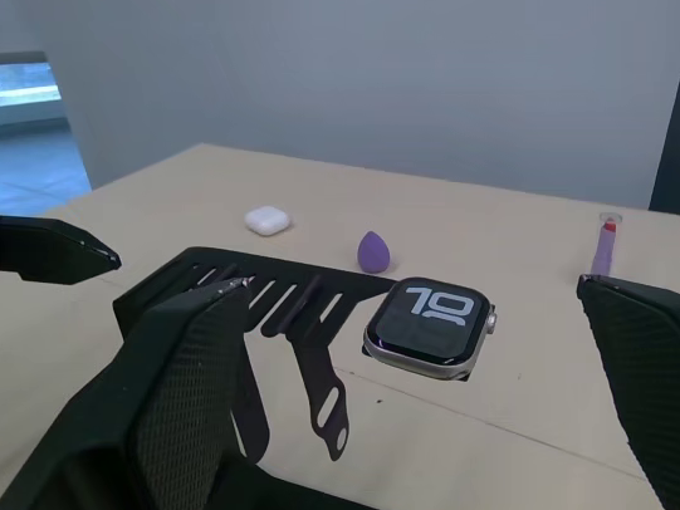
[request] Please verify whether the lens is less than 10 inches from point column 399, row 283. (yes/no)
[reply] yes
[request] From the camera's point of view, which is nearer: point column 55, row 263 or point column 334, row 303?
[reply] point column 334, row 303
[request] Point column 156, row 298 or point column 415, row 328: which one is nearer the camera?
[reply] point column 415, row 328
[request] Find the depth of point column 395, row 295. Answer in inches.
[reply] approximately 6.3 inches
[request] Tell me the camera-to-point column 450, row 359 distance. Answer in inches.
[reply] approximately 5.3 inches
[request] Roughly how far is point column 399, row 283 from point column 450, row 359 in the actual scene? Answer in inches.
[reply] approximately 1.5 inches
